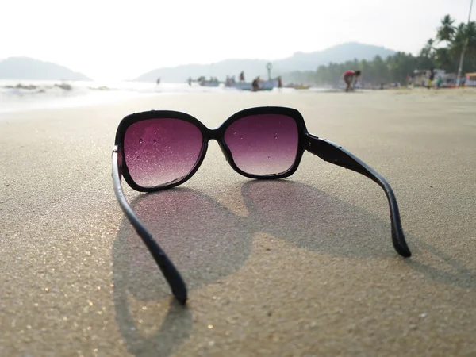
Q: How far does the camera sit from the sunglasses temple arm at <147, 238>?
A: The depth is 212 millimeters.
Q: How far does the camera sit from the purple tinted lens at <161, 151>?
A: The depth is 350 millimeters.
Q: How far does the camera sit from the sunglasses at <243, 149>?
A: The depth is 377 millimeters.
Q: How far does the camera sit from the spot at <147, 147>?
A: The depth is 342 millimeters.
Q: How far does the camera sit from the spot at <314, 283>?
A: The depth is 225 millimeters.
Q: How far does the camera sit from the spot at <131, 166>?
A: The depth is 333 millimeters.
